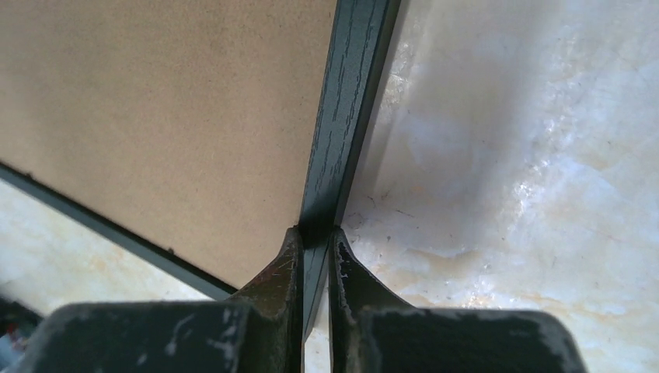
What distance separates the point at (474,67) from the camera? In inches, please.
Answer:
4.0 in
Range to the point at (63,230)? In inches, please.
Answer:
11.3 in
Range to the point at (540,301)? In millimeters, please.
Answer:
131 mm
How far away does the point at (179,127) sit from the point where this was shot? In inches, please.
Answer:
6.1 in
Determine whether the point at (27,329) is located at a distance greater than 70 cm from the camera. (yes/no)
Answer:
no
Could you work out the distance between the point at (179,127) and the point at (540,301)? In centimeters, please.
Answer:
17.1 cm
